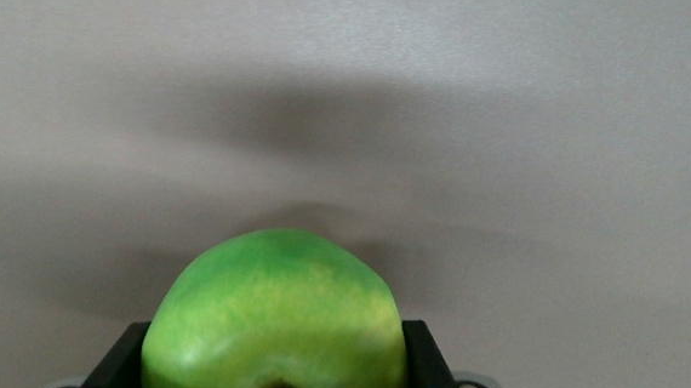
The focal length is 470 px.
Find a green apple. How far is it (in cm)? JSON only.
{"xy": [275, 352], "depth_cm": 11.9}
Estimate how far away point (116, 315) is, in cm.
24.4
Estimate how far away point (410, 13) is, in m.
0.20
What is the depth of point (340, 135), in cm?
21.6
